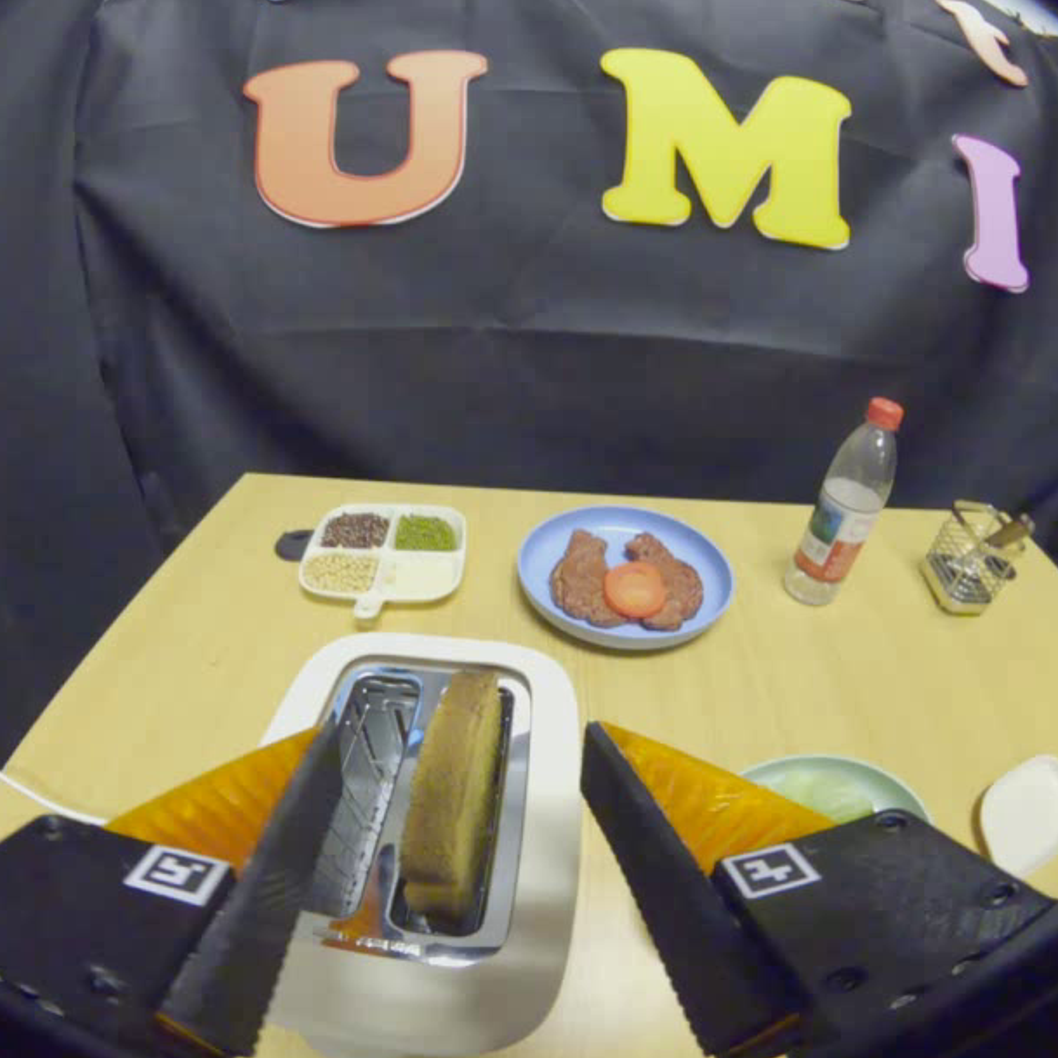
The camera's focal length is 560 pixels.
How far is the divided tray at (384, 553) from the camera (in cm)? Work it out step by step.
Actual size ≈ 15.7 cm
Opposite edges: (301, 561), (464, 561)
Apparent size = 464 - 301 = 163 px
Depth = focal length · actual size / apparent size = 560 · 15.7 / 163 = 53.9 cm
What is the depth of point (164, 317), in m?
0.676
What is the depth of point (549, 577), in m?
0.516
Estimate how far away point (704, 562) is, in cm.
52.5
